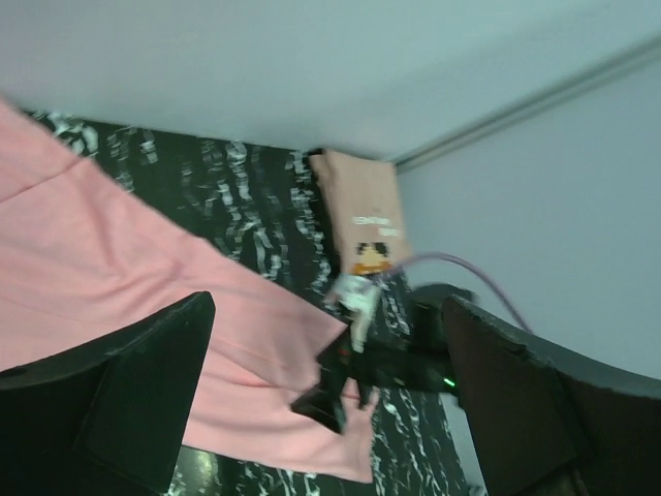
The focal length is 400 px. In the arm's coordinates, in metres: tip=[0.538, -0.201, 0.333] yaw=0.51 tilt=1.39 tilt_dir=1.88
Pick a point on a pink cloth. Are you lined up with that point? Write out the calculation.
Pink cloth: pixel (93, 260)
Spot straight below the gripper: (53, 375)
Error right in the image: about 0.004 m
Error up in the image: about 0.106 m
Image right, in the arm's axes = (cos(yaw), sin(yaw)) = (cos(0.51), sin(0.51)) = (0.873, 0.488)
Image up, in the arm's axes = (-sin(yaw), cos(yaw)) = (-0.488, 0.873)
Move = error right * image right + error up * image up = 0.004 * (0.873, 0.488) + 0.106 * (-0.488, 0.873) = (-0.048, 0.094) m
Target = tip + move = (0.538, -0.201) + (-0.048, 0.094) = (0.490, -0.107) m
Distance to move = sqrt((-0.048)^2 + 0.094^2) = 0.106 m
Lined up (within 0.02 m)? 0.106 >= 0.02, so no
